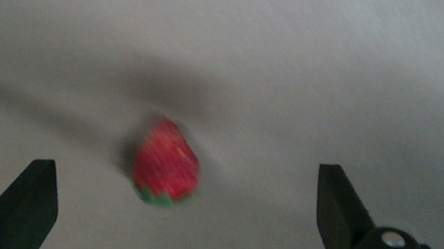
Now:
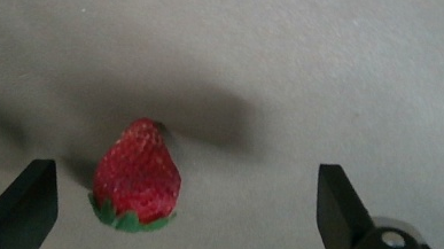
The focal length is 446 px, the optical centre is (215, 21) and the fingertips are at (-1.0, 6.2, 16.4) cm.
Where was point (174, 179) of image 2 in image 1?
[195, 166]
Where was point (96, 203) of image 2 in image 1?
[138, 189]
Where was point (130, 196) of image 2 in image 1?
[163, 183]
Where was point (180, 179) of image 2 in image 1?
[199, 165]
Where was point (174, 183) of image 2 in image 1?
[195, 169]
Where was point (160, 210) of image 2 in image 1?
[187, 191]
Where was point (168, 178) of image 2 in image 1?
[190, 166]
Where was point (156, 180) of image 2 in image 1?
[182, 169]
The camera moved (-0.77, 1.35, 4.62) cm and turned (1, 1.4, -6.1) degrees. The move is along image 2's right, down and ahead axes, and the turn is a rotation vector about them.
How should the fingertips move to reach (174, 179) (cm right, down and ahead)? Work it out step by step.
In image 1: (195, 166)
Lens distortion: small
Without the rotation = (195, 166) rotated by (-1, -1.4, 6.1) degrees = (168, 171)
Shift in y = 171 - 179 = -8 px, too small to triangulate
Estimated depth: about 15.6 cm
Right of the camera = (x - centre x) * depth / focal length = (174 - 215) * 15.6 / 446 = -1.4 cm
Down from the camera = (y - centre y) * depth / focal length = (179 - 21) * 15.6 / 446 = 5.5 cm
From the fingertips = (right, down, depth) - fingertips = (-1.4, 5.5, 15.6) - (-1.0, 6.2, 16.4) = (-0.4, -0.7, -0.8) cm
If I closed now, would that point be between the fingertips? yes
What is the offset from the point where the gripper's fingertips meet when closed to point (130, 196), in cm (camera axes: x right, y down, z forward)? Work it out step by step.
In image 1: (163, 183)
Lens distortion: small
Without the rotation = (163, 183) rotated by (-1, -1.4, 6.1) degrees = (134, 185)
Shift in y = 185 - 196 = -11 px
Pixels from centre = 185 - 21 = 164 px
Depth = (focal length * move down - pixels from centre * move ahead) / shift = (446 * 1.35 - 164 * 4.62) / (-11) = (602.1 - 757.68) / (-11) = -155.58 / (-11) = 14.1 cm
Right of the camera = (x - centre x) * depth / focal length = (130 - 215) * 14.1 / 446 = -2.7 cm
Down from the camera = (y - centre y) * depth / focal length = (196 - 21) * 14.1 / 446 = 5.5 cm
From the fingertips = (right, down, depth) - fingertips = (-2.7, 5.5, 14.1) - (-1.0, 6.2, 16.4) = (-1.7, -0.7, -2.3) cm
If I closed now, would that point be between the fingertips? yes
